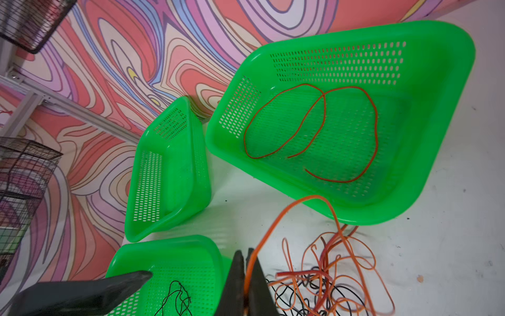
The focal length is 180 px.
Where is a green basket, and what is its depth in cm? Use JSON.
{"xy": [409, 62], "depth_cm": 25.4}
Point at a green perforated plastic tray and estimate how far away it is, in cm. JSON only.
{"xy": [185, 259], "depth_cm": 41.8}
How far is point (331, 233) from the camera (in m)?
0.283
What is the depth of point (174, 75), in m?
0.514
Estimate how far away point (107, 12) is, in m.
0.389
